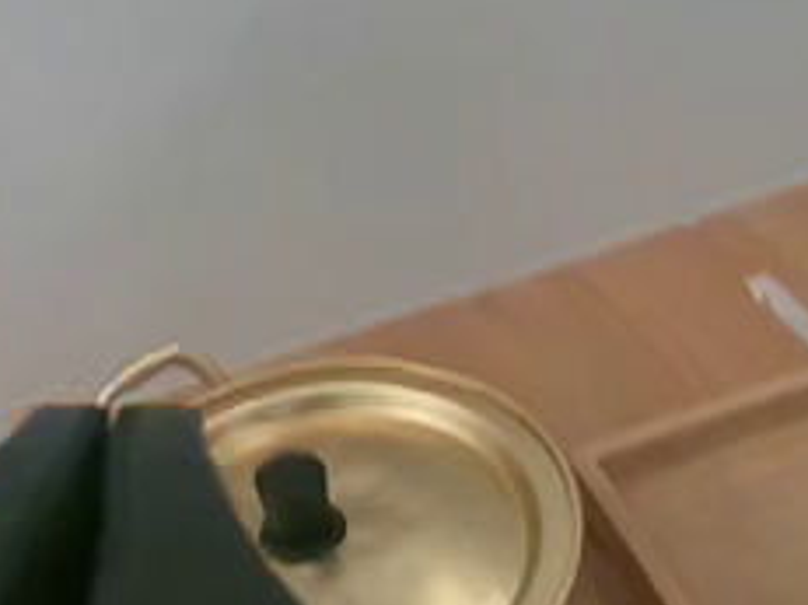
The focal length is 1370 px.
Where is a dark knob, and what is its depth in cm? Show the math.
Pixel: (299, 529)
Endpoints: (297, 452), (304, 560)
Span in the image = √((304 − 297)² + (560 − 452)²) = 108 px
True span ≈ 3.2 cm
Distance = focal length × true span / span in the image = 1370 × 3.2 / 108 = 40.6 cm
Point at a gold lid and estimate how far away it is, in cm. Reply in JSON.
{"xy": [438, 547], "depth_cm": 41.1}
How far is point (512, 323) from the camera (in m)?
0.623
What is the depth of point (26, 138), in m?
0.566
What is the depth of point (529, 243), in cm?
64.7
